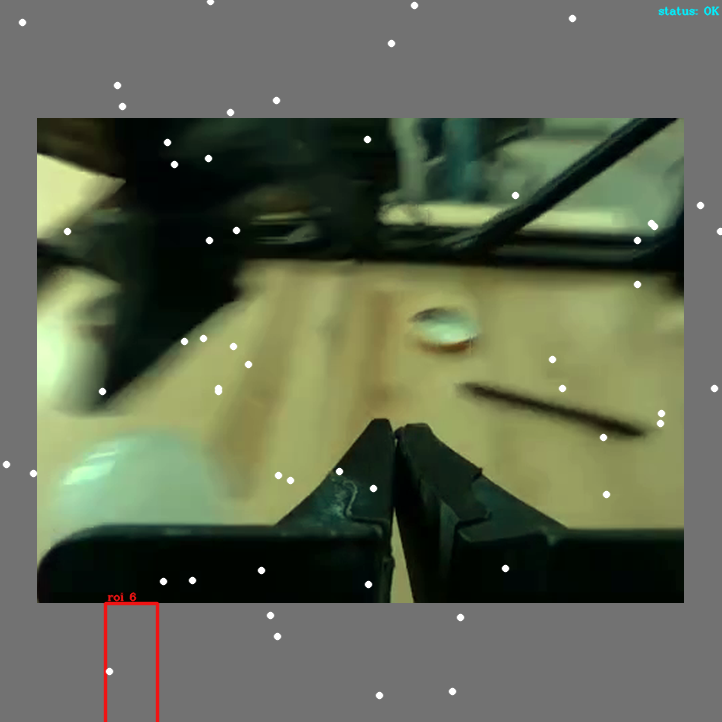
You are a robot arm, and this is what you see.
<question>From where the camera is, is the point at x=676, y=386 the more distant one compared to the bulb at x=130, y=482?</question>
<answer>yep</answer>
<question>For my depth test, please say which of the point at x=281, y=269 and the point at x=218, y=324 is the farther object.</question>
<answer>the point at x=281, y=269</answer>
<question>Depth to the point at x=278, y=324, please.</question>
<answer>around 434 millimeters</answer>
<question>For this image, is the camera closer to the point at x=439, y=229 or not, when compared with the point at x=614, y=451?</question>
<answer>nope</answer>
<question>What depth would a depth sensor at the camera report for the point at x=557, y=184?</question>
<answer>around 451 millimeters</answer>
